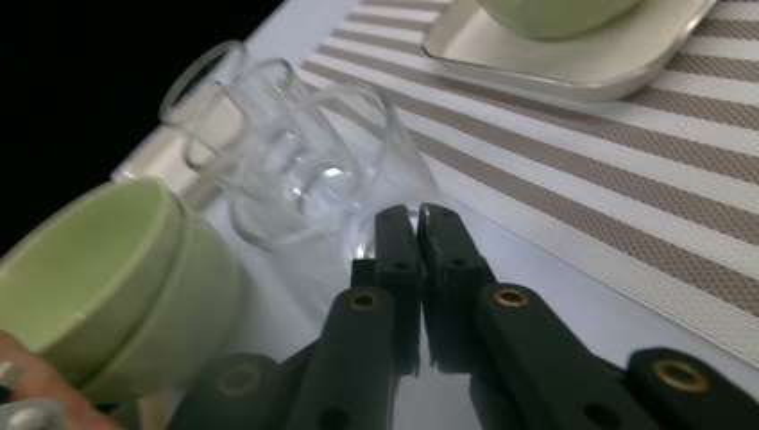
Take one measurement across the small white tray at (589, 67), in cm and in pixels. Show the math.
Actual span ≈ 14.2 cm
Edges: (425, 51), (675, 51)
Span in pixels = 675 − 425 = 250 px
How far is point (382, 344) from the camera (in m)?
0.059
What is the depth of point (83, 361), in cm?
16.5
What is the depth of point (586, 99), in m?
0.190
